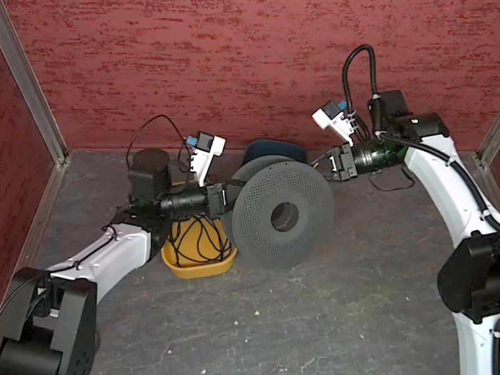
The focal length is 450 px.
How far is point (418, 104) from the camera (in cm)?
114.5
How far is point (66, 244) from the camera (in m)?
1.056
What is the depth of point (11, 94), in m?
1.049
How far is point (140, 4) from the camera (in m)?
0.938
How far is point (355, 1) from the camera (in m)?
0.927
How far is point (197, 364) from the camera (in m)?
0.876
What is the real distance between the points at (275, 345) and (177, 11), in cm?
72.3
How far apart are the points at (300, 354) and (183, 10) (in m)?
0.750
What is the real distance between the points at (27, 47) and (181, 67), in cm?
35.4
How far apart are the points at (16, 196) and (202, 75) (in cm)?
53.2
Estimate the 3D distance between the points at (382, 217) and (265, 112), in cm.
39.9
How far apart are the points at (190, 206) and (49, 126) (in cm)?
63.6
